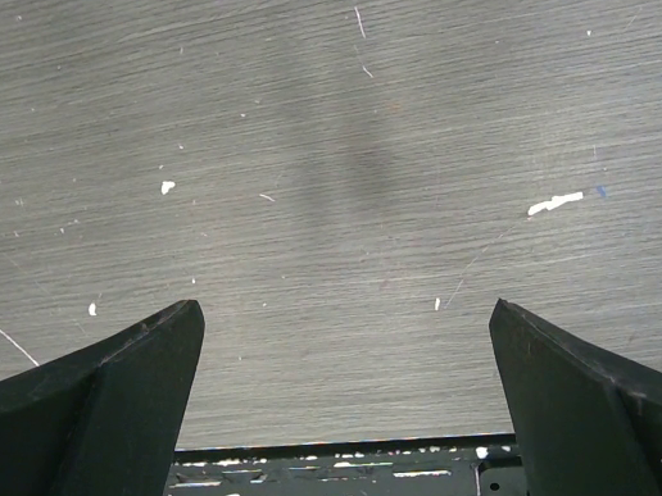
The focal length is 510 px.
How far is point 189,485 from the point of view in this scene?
0.379 m

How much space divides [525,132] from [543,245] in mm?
67

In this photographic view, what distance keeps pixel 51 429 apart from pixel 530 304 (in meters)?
0.278

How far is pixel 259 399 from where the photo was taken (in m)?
0.350

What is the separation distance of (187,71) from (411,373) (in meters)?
0.233

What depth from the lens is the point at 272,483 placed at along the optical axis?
1.201 ft

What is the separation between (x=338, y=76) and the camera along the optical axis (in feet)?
0.943

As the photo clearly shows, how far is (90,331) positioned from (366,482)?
8.72 inches

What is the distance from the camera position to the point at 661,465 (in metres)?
0.066

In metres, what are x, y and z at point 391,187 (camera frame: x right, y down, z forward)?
(0.036, -0.036, 0.298)

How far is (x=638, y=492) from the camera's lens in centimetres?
7.1

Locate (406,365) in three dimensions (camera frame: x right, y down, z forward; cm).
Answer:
(4.9, 7.7, 32.6)

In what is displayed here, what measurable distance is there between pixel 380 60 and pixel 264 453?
277 millimetres

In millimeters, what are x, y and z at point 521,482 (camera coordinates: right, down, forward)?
(126, 156, 325)

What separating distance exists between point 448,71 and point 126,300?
0.254m

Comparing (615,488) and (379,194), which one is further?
(379,194)

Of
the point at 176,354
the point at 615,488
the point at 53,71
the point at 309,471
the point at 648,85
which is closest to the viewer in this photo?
the point at 615,488

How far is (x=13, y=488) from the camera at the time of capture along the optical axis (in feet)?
0.229

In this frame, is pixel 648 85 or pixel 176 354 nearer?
pixel 176 354

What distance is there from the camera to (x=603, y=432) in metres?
0.081

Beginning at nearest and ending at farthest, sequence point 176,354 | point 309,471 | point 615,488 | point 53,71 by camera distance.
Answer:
point 615,488, point 176,354, point 53,71, point 309,471

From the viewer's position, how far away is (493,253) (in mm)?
298

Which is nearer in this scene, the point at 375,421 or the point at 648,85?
the point at 648,85
